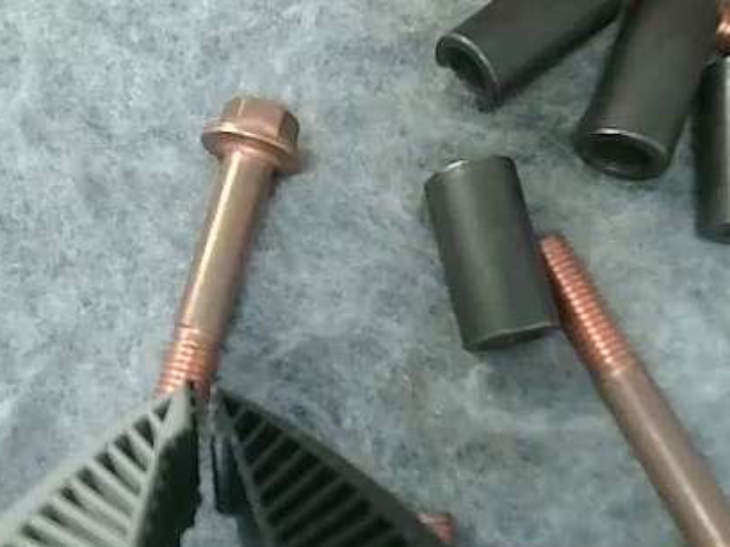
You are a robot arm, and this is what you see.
Seen from the camera, the spot at pixel 22,401 lies at a depth of 13cm.
The camera is separated from the bolt @ 223,252 by 14cm.
The real-world distance between the bolt @ 223,252 and the spot at pixel 22,401 is approximately 4cm.
The distance between the lens and the spot at pixel 301,230 is 15cm.
